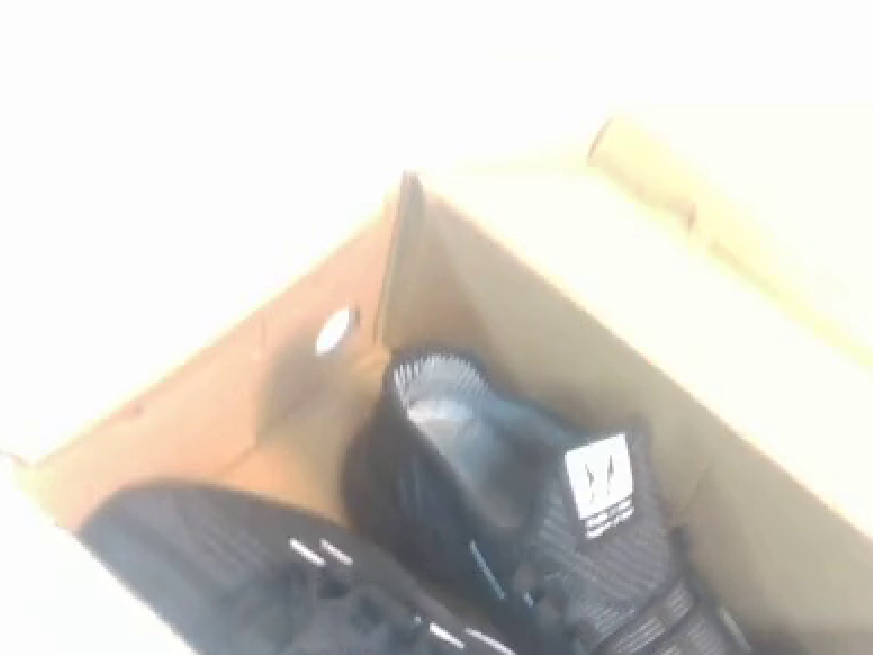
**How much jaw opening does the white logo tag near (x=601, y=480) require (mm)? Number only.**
25

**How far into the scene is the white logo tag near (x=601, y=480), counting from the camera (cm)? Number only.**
55.3

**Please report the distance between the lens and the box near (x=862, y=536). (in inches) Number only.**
22.1

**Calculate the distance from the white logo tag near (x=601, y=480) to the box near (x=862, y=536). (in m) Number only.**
0.111

